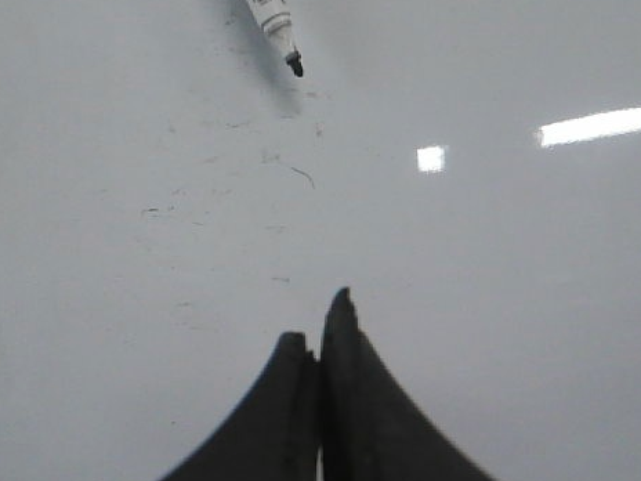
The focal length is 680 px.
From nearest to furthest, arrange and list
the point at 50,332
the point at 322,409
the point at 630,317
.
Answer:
the point at 322,409 → the point at 630,317 → the point at 50,332

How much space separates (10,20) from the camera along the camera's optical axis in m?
0.333

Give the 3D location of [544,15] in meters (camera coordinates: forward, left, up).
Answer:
(0.300, -0.099, 0.099)

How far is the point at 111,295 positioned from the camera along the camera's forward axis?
0.322 metres

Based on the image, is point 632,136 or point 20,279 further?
point 20,279

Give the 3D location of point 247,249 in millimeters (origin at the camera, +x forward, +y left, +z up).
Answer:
(316, 34, -4)

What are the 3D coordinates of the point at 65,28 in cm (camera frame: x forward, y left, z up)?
(33.0, 12.3, 10.2)

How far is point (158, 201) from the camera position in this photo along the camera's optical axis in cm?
32.2

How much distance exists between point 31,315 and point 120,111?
10.6cm

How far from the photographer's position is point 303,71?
30.1 cm

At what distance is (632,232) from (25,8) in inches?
11.80

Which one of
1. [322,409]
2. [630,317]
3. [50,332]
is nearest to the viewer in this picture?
[322,409]

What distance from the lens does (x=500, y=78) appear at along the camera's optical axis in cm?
30.2

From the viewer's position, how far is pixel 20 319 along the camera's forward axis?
32.6 centimetres

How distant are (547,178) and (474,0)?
0.086 metres

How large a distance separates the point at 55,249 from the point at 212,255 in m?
0.076

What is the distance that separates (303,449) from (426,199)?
0.237 metres

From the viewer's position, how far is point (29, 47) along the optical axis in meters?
0.331

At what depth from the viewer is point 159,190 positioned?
12.68 inches

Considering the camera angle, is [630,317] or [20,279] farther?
[20,279]

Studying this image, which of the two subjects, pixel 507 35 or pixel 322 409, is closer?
pixel 322 409

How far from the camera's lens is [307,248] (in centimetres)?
31.2

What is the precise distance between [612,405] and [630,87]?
0.449ft
